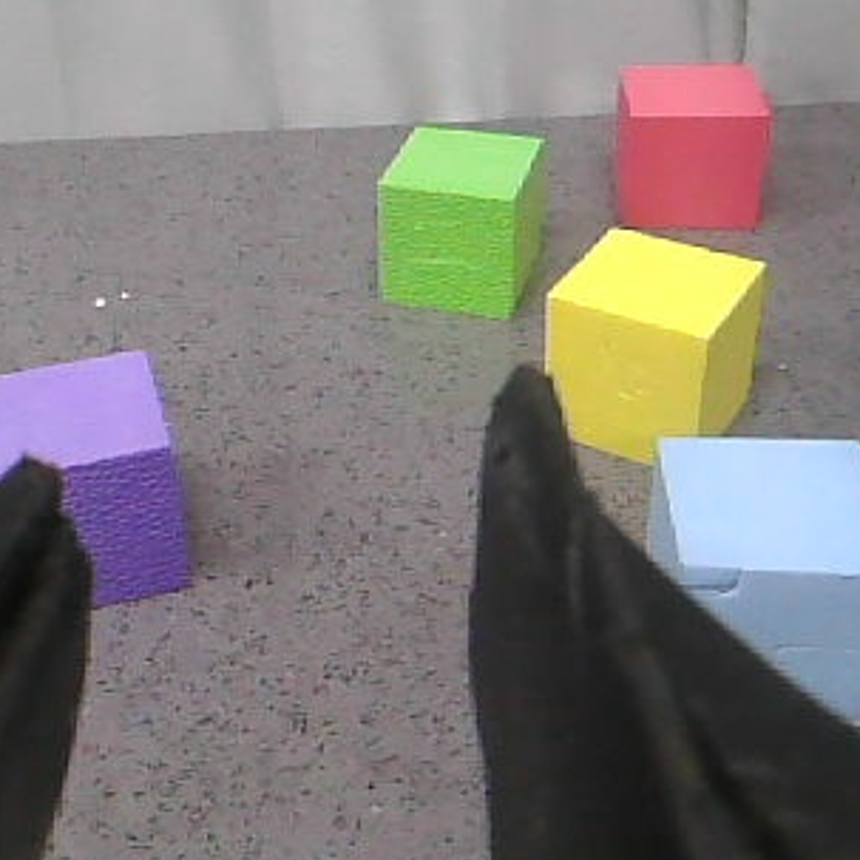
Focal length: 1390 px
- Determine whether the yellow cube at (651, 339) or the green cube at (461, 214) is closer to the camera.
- In the depth comparison of the yellow cube at (651, 339) and the green cube at (461, 214), the closer one is the yellow cube.
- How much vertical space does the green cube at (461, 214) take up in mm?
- As it sits, the green cube at (461, 214) is 61 mm tall.
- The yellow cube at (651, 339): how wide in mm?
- The real width of the yellow cube at (651, 339) is roughly 81 mm.
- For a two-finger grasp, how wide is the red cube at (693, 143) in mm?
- A gripper closing on the red cube at (693, 143) needs an opening of about 67 mm.
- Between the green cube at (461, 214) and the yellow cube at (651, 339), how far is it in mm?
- distance from the yellow cube at (651, 339) to the green cube at (461, 214) is roughly 123 mm
